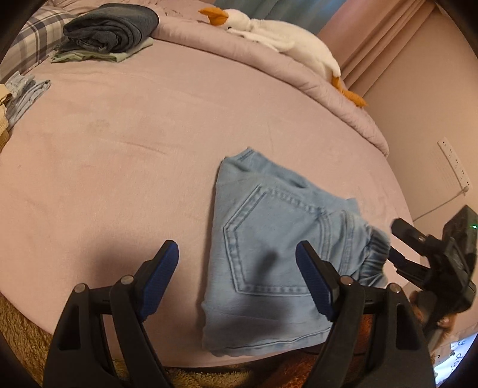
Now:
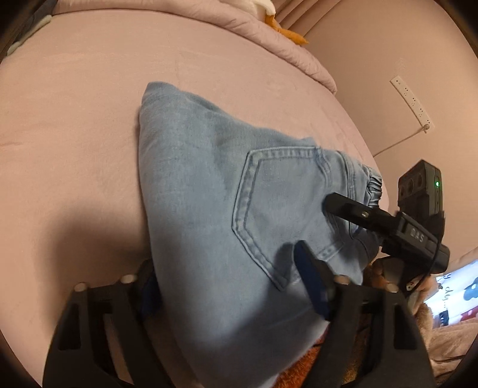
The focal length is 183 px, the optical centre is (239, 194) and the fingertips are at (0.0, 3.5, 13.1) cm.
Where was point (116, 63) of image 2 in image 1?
[226, 118]
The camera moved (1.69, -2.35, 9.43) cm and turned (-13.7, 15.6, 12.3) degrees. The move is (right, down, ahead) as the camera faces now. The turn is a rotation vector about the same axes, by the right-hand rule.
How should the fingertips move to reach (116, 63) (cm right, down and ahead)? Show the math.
In image 1: (226, 118)
Lens distortion: too large to triangulate
Estimated depth ~ 12.6 cm
Right of the camera ~ -13.5 cm
Down from the camera ~ -14.4 cm
Offset = (right, down, depth) - fingertips = (-13.5, -14.4, 12.6) - (0.0, 3.5, 13.1) = (-13.5, -17.9, -0.5) cm
If I closed now, would that point be between the fingertips? no
